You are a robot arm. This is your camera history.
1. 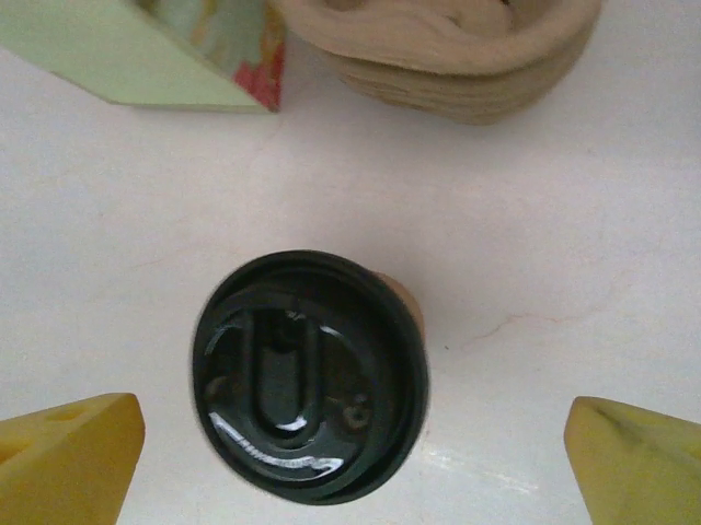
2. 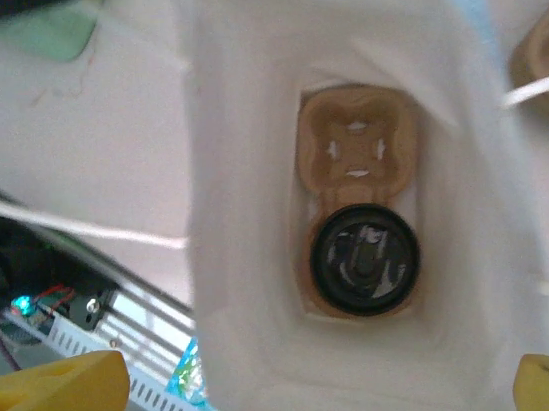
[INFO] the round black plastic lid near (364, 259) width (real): 84 mm
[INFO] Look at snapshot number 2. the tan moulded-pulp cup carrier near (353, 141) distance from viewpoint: 402 mm
